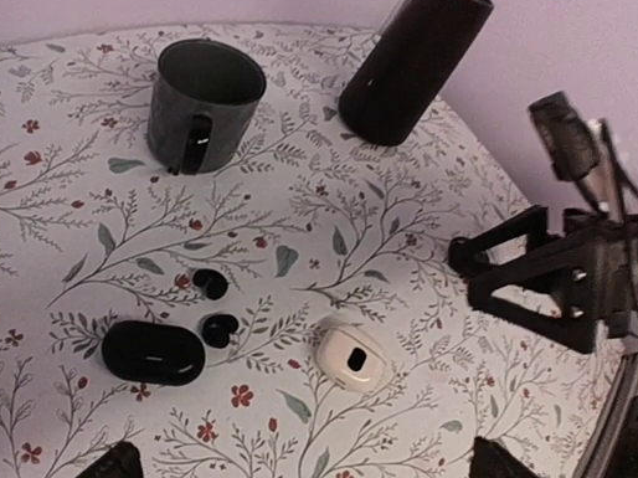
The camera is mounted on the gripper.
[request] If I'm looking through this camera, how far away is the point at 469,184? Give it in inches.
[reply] about 21.7 inches
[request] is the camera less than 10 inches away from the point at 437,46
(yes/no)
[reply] no
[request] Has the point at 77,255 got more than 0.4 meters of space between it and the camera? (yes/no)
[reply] no
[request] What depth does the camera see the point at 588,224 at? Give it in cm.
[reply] about 21.8 centimeters
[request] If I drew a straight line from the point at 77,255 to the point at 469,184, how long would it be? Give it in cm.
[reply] about 48.0 centimeters
